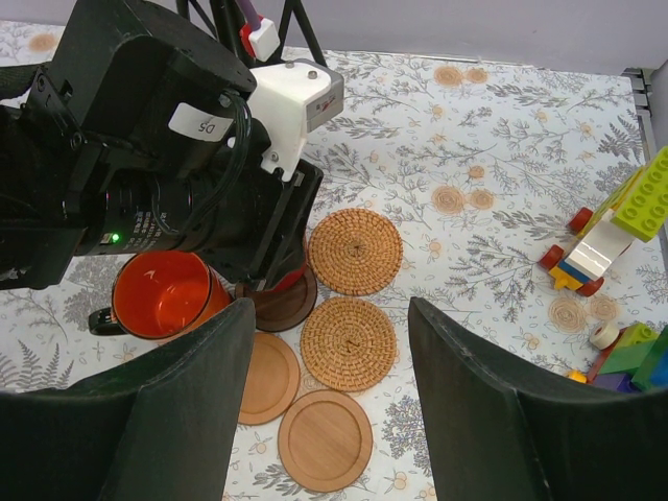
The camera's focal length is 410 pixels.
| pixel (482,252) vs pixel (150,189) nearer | Pixel (150,189) |
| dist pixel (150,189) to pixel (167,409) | 6 inches |
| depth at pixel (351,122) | 21 inches |
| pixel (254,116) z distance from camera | 10 inches |
